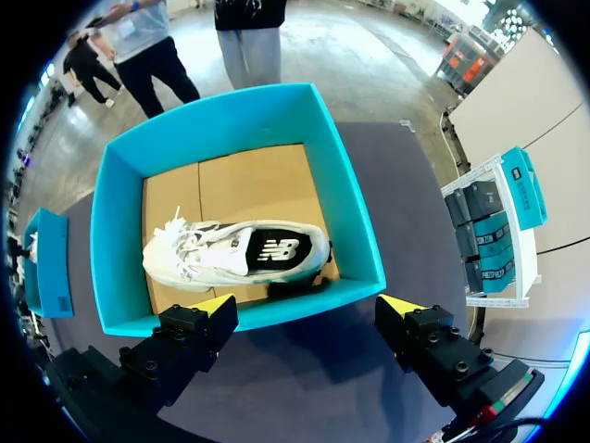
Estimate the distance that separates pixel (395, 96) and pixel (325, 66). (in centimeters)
81.5 centimeters.

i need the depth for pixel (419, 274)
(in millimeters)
322 millimeters.

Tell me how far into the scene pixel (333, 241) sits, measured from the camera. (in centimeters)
30.9 centimeters.

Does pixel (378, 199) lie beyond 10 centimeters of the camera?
Yes.

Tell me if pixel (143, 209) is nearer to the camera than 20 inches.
Yes.

